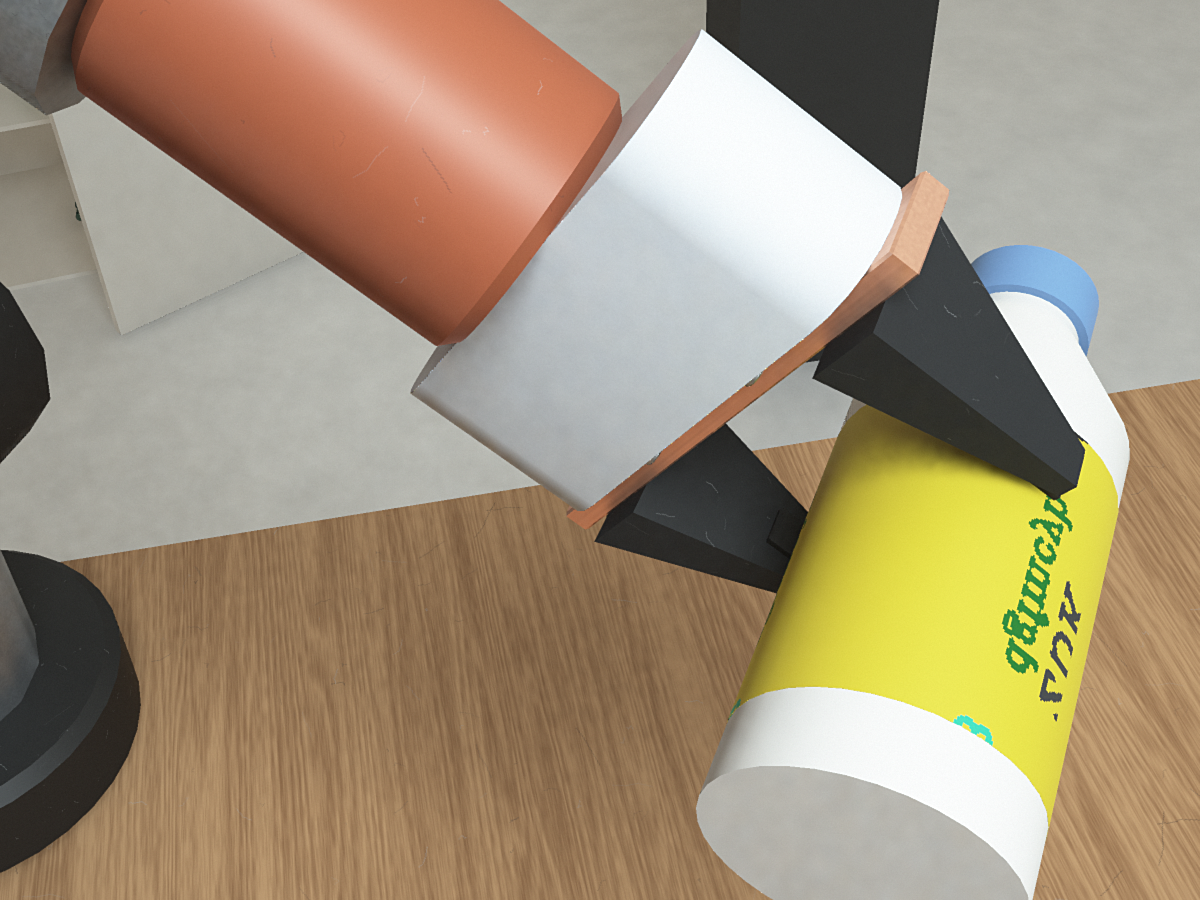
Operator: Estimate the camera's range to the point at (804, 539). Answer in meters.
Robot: approximately 0.272 m
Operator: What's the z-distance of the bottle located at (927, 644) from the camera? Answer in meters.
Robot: approximately 0.237 m
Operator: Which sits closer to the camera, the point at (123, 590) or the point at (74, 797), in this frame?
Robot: the point at (74, 797)
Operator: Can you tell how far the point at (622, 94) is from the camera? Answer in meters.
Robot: approximately 2.205 m
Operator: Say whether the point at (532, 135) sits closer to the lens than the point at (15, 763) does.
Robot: yep
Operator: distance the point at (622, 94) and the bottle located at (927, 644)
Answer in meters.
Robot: approximately 2.046 m
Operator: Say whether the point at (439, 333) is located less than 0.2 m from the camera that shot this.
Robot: nope
